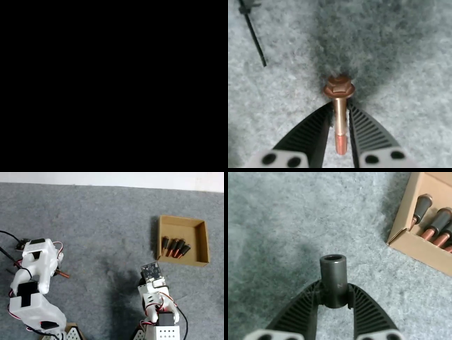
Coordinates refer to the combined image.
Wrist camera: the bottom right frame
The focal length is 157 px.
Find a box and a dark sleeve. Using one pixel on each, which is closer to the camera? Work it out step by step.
Box: pixel (424, 247), depth ≈ 16.4 cm
Dark sleeve: pixel (333, 278), depth ≈ 10.1 cm
Compare the depths: 10.1 < 16.4
Answer: dark sleeve
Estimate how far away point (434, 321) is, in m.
0.169
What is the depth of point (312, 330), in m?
0.082
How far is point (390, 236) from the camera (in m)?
0.187
